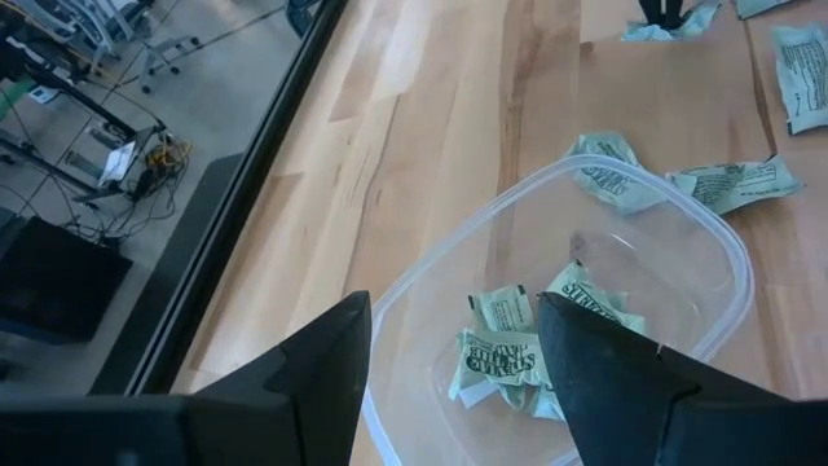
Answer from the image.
sideways + vertical offset from gripper axis to the green-white packet at (x=729, y=185)
I need it in centimeters. Answer: right by 12.3 centimeters, then up by 1.5 centimeters
How far to the left or right of where the gripper is pointing is the pale green packet at (x=602, y=181)? I need it in centimeters. Answer: right by 8.3 centimeters
How far must I push the gripper forward so the fingertips line up with the green-white packet at (x=729, y=185)? I need it in centimeters. Answer: 7.9 centimeters
Compute the distance along the gripper's forward axis from the finger tips to the pale green packet at (x=602, y=181). I need it in centimeters. Answer: 11.2 centimeters
